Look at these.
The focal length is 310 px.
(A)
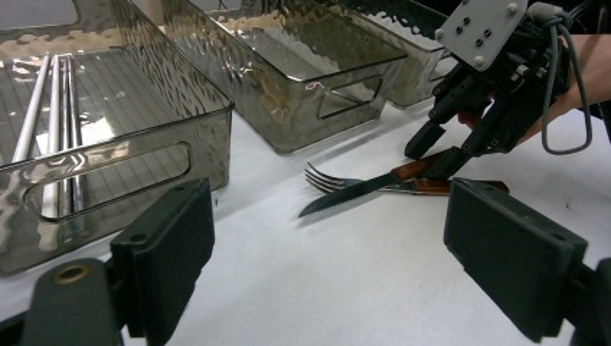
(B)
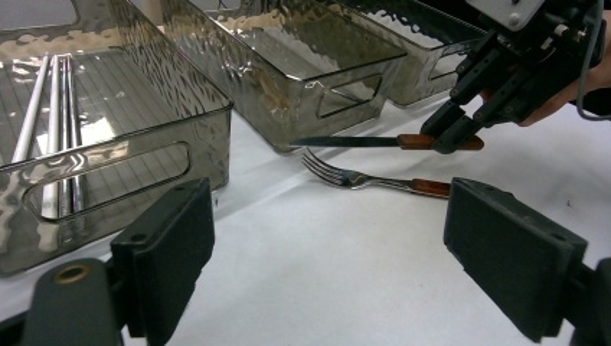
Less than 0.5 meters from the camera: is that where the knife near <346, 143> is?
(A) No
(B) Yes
B

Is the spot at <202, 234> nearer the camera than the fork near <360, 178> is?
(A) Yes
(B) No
A

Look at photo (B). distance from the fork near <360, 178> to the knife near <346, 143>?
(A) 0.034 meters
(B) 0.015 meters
A

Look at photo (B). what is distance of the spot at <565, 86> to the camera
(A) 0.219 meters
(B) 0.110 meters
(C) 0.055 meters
A

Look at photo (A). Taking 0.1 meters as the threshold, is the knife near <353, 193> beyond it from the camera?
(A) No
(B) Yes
B

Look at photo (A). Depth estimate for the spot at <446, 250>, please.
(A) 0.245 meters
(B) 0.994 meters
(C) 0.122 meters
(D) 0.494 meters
A

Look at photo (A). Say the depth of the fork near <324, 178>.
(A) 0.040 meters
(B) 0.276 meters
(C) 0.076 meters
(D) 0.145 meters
B

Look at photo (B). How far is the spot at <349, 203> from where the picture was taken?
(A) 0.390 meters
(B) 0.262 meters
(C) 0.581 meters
B

